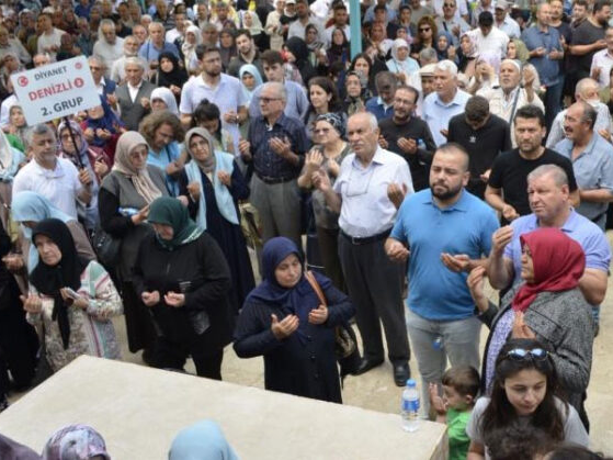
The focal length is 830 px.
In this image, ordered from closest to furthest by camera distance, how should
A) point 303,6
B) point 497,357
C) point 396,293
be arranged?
point 497,357 < point 396,293 < point 303,6

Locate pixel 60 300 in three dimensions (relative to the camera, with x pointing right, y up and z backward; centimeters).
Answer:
(-152, -44, -522)

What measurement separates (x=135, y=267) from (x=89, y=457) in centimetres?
225

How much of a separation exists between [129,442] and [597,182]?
4088 millimetres

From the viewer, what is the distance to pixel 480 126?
21.9 feet

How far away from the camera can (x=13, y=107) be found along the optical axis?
8400 millimetres

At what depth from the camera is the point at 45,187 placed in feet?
21.2

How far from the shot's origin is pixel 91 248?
5.98m

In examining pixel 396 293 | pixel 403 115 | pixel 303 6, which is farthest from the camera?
pixel 303 6

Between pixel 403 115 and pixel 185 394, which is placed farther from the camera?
pixel 403 115

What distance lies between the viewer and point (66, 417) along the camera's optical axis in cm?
374

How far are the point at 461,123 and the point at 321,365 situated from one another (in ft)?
10.1

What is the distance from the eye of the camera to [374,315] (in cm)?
585

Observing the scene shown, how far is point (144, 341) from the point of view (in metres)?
6.34

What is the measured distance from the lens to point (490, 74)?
8860 mm

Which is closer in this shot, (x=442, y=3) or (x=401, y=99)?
(x=401, y=99)

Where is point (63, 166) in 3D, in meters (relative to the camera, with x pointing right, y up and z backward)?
(-1.92, 0.50, -6.62)

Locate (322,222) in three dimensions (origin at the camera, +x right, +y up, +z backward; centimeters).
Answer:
(12, 6, -623)

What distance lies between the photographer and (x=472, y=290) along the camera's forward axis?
164 inches

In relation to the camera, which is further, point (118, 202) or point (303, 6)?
point (303, 6)

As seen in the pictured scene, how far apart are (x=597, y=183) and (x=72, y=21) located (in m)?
11.0

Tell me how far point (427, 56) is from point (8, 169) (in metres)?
5.00

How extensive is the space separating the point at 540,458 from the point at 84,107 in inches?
203
